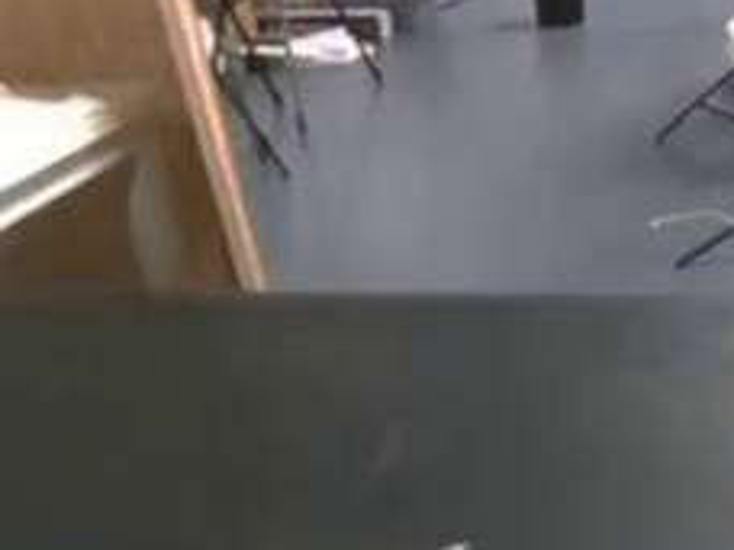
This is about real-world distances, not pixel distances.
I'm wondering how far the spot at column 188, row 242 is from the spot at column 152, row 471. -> 0.89 m.
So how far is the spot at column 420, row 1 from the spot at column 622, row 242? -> 3.63 m.
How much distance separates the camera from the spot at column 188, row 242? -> 1.44 m.
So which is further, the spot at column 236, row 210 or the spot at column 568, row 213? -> The spot at column 568, row 213.
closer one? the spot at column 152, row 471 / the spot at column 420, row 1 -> The spot at column 152, row 471.
